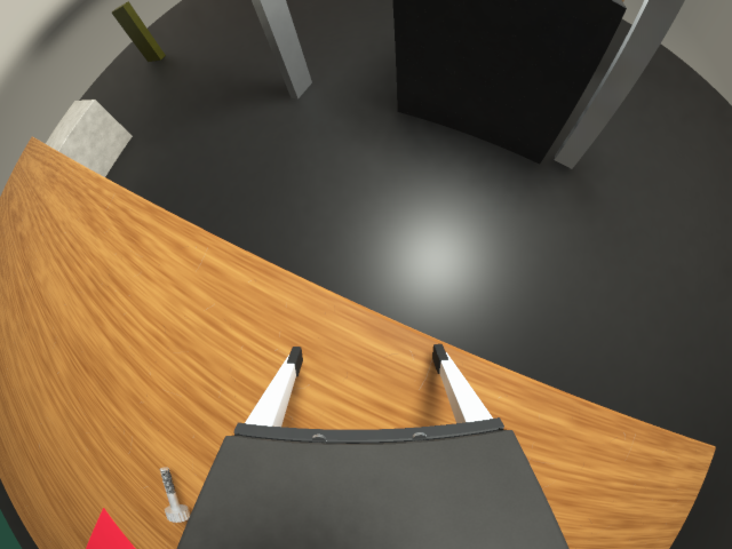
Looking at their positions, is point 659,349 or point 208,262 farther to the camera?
point 659,349

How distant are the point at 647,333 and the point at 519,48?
3.933 ft

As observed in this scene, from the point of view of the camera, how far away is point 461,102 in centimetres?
99.2

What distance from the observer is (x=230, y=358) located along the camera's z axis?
0.174m

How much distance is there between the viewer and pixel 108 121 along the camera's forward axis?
1219mm

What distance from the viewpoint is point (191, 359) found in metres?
0.176

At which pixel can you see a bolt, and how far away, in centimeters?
(175, 509), 13.4 centimeters

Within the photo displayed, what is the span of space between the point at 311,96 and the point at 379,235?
85.8 cm

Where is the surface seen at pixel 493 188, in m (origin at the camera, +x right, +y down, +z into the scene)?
(0.503, -0.341, 1.067)

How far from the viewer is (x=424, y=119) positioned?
1182 millimetres

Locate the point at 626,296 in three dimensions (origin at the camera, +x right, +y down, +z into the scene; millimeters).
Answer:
(1067, 91, 888)

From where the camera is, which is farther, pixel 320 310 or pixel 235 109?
pixel 235 109

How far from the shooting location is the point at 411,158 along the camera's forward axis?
1136 millimetres

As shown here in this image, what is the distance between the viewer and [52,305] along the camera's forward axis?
0.209 metres

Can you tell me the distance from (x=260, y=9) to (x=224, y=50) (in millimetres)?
1198

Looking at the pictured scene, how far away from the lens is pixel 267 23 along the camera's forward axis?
33.69 inches

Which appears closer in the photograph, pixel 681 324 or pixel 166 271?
pixel 166 271

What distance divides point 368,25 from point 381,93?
78.2 centimetres
